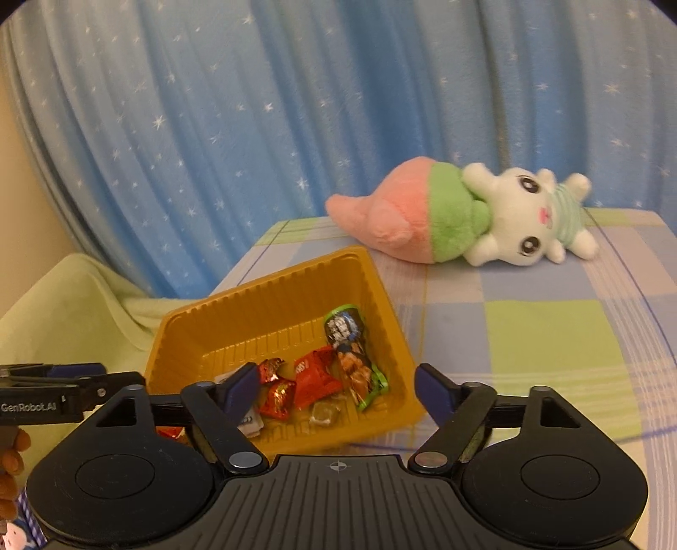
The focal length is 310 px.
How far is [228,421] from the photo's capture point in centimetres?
7.2

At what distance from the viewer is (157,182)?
82.5cm

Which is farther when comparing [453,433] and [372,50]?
[372,50]

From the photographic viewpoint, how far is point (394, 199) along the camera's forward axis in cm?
36.4

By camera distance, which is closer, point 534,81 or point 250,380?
point 250,380

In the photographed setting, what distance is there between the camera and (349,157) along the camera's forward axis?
59.7 centimetres

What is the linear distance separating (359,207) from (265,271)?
0.19 metres

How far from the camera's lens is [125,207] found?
0.86 meters

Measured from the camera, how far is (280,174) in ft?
2.14

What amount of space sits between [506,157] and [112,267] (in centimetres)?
136.3

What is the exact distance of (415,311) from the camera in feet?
1.19

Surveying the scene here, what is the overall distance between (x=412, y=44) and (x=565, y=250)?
1.496 feet

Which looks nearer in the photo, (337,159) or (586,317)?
(586,317)

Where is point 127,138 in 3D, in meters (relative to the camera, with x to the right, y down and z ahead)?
(-0.642, -0.471, 0.726)

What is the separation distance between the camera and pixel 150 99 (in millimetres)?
567

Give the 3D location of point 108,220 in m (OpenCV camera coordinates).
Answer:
(-0.838, -0.261, 0.912)

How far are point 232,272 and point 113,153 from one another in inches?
26.72

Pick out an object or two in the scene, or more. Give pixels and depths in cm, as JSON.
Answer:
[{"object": "golden plastic tray", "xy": [237, 322], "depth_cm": 37.9}, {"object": "long dark nut bar", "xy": [353, 356], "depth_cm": 29.2}]
